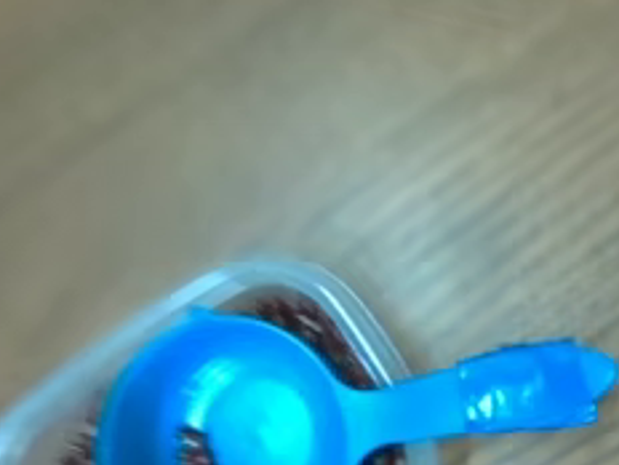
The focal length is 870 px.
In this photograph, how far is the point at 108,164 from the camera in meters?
0.411

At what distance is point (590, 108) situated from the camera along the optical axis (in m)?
0.364

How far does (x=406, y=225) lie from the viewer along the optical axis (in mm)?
374

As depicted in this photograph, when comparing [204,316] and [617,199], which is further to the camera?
[617,199]

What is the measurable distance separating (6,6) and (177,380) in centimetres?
22.7

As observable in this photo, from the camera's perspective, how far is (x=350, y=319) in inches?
11.74

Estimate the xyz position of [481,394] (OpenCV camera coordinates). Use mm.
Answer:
(55, 50, 278)

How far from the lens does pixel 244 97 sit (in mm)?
400

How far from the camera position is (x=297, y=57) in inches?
15.65

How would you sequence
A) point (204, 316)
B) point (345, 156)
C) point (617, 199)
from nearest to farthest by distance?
point (204, 316), point (617, 199), point (345, 156)

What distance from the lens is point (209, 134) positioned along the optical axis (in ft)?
1.317

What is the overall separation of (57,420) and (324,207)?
13.8 cm

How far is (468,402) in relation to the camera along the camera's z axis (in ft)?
0.914

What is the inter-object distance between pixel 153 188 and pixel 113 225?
2.5 centimetres

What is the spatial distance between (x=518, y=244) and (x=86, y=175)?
20.2 centimetres

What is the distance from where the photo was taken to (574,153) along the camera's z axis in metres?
0.363

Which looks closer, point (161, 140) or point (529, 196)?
point (529, 196)

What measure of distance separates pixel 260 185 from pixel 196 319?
10.5 cm

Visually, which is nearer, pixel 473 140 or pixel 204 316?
pixel 204 316

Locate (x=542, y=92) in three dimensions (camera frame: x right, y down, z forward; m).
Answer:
(0.102, -0.061, 0.370)

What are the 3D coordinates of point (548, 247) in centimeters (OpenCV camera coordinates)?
(9.9, 0.6, 35.9)

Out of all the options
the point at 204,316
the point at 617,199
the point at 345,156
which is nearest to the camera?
the point at 204,316

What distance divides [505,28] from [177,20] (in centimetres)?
15.7
